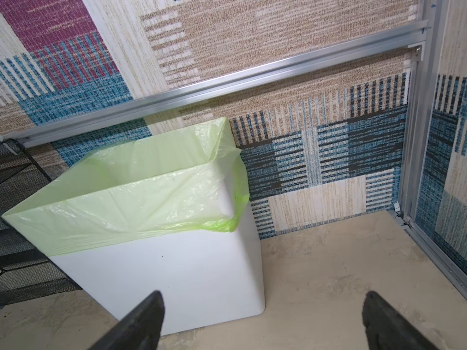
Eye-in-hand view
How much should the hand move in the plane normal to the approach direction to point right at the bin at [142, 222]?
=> Left: 15.7 centimeters and down: 7.8 centimeters.
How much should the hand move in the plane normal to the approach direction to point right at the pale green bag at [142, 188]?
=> Left: 14.3 centimeters and down: 3.0 centimeters.
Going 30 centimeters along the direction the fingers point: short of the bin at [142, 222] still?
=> No.
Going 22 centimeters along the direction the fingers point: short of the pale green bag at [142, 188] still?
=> No.
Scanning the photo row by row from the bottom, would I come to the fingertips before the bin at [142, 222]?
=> Yes.
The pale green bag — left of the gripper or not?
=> Yes.
